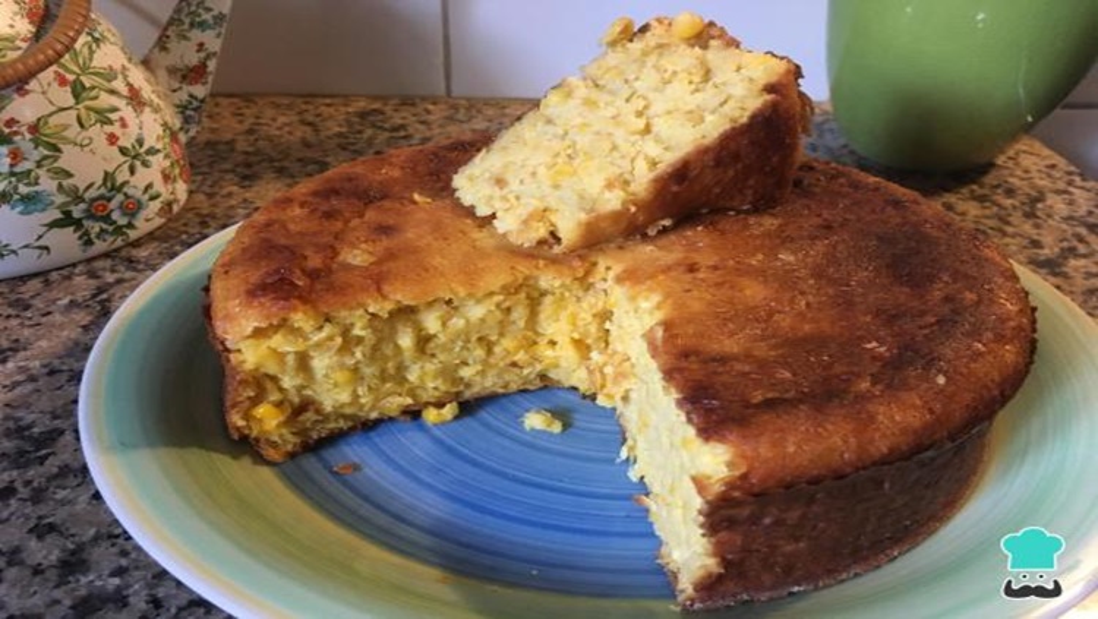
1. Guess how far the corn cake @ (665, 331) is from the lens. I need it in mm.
Somewhere near 440 mm.
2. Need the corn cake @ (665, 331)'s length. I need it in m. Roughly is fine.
0.22 m.
